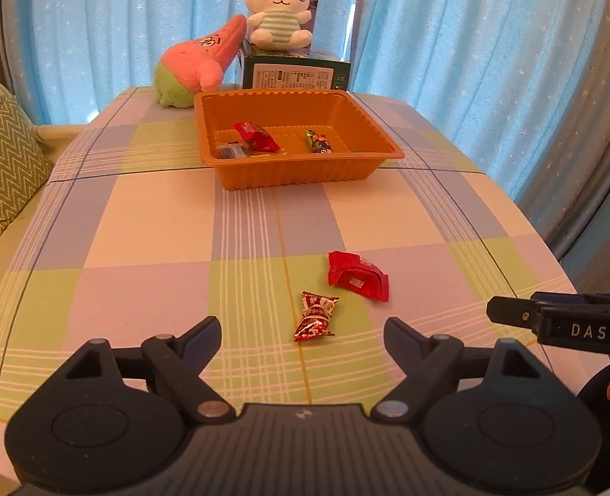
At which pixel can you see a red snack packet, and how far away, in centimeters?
(358, 275), 28.8 centimeters

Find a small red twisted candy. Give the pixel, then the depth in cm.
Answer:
(315, 317), 25.5 cm

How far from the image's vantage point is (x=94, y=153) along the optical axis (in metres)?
0.393

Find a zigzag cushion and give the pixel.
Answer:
(8, 168)

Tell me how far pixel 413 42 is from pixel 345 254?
0.768m

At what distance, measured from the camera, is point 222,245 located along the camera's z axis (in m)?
0.314

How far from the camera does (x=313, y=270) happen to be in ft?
1.018

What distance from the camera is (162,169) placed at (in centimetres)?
38.9

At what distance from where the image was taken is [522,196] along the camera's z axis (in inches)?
40.50

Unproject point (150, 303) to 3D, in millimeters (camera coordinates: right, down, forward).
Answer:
(-141, 51, 252)

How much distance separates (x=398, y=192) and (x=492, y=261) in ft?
0.563

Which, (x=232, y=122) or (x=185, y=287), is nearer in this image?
(x=185, y=287)

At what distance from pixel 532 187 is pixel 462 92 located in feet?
1.850

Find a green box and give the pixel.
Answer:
[296, 76]

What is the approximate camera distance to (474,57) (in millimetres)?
666

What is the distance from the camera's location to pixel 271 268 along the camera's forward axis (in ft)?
0.995

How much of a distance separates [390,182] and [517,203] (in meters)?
0.992

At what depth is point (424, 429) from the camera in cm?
5.1

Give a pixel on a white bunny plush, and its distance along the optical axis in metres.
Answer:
(279, 18), 0.433 metres

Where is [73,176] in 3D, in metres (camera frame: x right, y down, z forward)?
(-0.347, -0.106, 0.352)

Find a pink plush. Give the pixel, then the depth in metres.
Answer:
[197, 65], 0.482 metres

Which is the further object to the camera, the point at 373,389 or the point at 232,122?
the point at 232,122

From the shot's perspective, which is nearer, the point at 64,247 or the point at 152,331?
the point at 152,331
